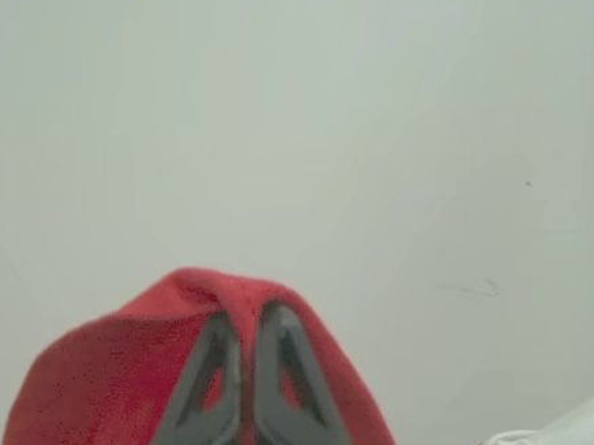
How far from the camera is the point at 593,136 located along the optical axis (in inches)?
24.21

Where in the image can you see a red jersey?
(75, 440)

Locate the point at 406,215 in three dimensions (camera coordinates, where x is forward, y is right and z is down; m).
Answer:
(0.513, 0.082, -0.004)

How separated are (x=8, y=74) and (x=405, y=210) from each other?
0.967 feet

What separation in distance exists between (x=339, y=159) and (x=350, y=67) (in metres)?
0.065

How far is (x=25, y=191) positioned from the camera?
0.365 meters

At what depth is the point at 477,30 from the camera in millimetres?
541

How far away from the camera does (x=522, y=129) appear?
0.572m

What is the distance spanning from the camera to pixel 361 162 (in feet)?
1.595

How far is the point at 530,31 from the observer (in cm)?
57.0

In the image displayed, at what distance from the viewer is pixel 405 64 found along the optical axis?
50.3cm

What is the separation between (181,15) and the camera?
40.8 cm

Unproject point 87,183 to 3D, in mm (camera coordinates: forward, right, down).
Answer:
(383, -123, -23)

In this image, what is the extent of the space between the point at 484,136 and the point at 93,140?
0.316 meters
